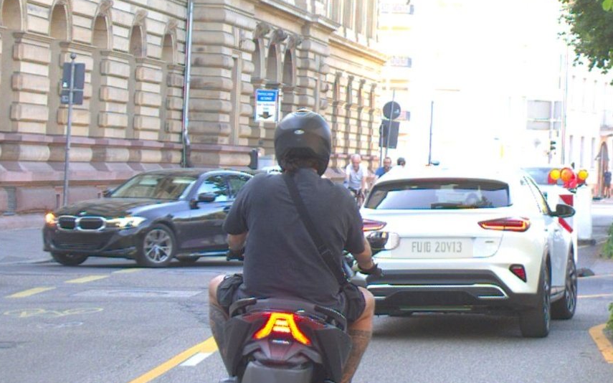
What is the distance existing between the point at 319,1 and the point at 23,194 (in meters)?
31.1

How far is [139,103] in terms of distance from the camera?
171ft

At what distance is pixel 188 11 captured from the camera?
2244 inches

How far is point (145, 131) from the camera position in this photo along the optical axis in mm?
52740

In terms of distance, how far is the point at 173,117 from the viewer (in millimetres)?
55504

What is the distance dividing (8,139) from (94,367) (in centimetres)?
2431

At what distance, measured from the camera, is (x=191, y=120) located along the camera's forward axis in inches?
2284

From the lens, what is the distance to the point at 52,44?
44713 mm

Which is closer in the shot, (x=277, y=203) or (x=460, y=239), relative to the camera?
(x=277, y=203)

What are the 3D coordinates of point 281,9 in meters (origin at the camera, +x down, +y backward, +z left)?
(-4.79, -65.21, 0.66)

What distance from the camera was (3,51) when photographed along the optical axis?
41.8 metres

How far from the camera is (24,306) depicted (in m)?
25.5

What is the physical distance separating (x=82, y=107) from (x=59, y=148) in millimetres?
2488

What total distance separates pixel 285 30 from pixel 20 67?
22.9m

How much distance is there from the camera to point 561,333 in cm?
2069

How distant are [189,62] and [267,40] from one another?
3.90 meters

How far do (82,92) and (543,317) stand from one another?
92.1 ft

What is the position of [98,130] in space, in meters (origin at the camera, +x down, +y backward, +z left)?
(-1.19, -48.62, 4.11)

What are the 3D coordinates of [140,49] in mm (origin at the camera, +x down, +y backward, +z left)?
(-2972, -51815, 3498)
